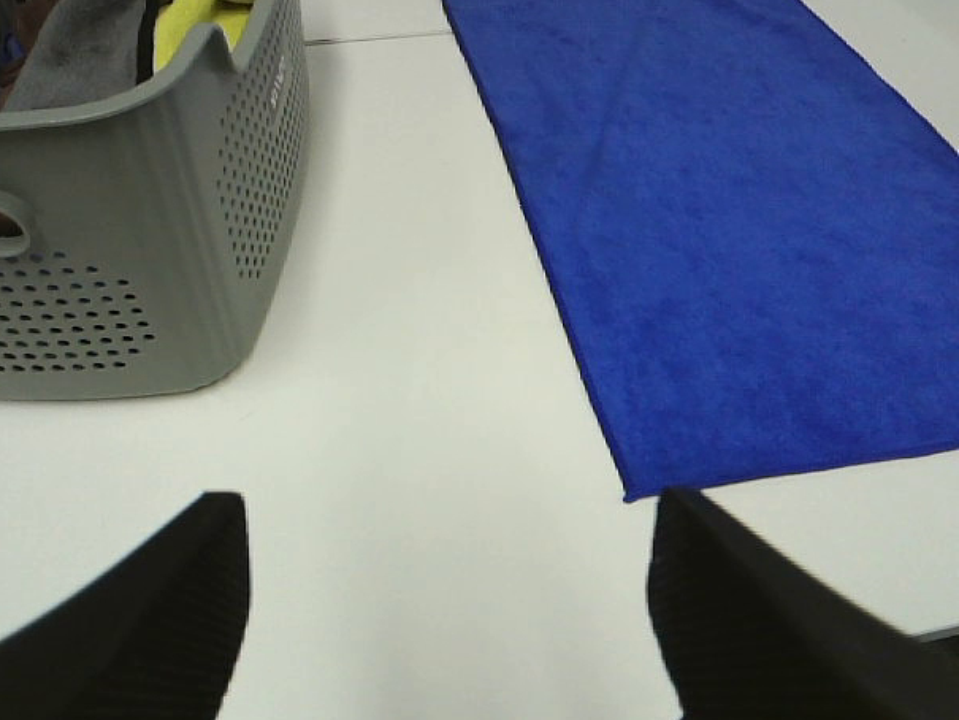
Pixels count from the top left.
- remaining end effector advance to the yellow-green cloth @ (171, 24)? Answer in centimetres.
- Close to 39.7 cm.
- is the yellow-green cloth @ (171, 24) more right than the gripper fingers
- Nope.
